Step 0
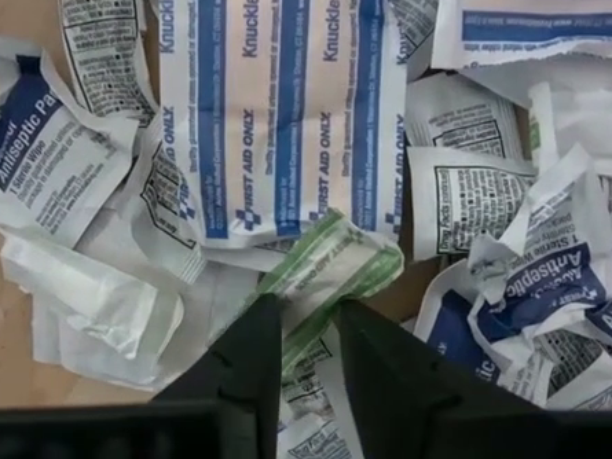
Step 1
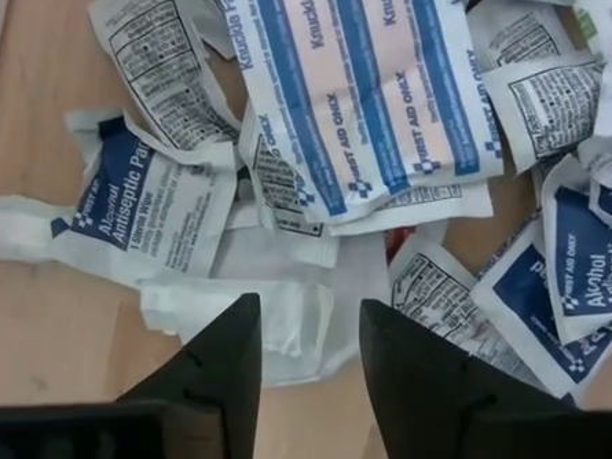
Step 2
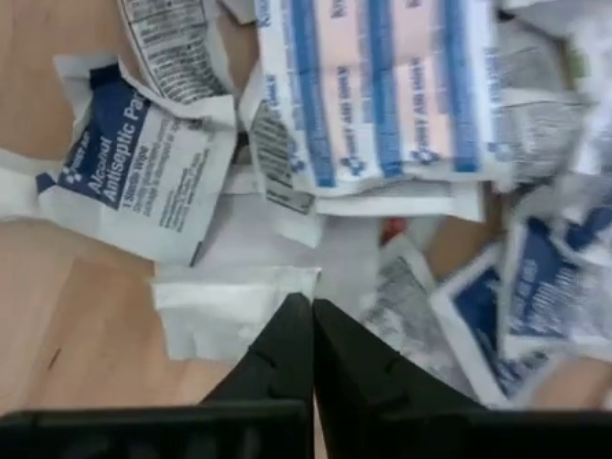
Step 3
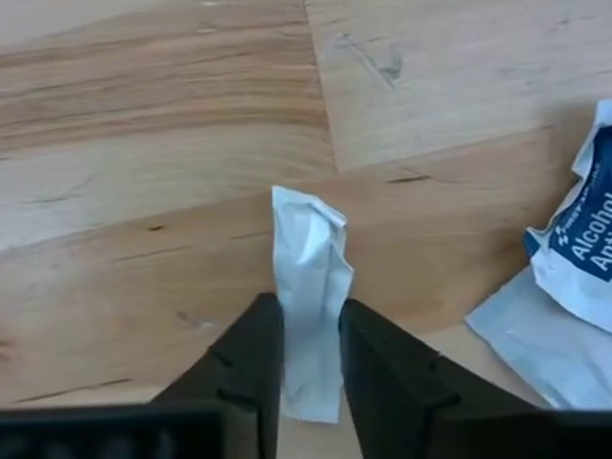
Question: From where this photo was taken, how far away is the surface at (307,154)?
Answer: I'd estimate 4.1 inches.

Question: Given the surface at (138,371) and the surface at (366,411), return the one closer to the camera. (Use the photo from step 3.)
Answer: It looks like the surface at (366,411) is nearer.

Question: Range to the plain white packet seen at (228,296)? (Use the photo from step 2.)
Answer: 5.0 inches or so.

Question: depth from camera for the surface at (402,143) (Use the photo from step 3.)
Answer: Roughly 4.1 inches.

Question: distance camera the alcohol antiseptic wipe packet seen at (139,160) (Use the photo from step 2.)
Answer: Approximately 4.6 inches.

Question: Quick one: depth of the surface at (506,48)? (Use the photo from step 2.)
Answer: Somewhere near 5.0 inches.

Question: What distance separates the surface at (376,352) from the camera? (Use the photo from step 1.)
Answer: Maybe 3.7 inches.

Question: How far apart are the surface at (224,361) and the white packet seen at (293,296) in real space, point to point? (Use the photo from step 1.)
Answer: Close to 2.3 inches.

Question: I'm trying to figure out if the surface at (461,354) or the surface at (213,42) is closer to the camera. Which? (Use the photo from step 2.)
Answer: The closer one is the surface at (213,42).

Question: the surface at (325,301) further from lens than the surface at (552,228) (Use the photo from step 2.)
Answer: No.

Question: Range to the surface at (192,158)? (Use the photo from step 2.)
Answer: Estimated at 4.7 inches.

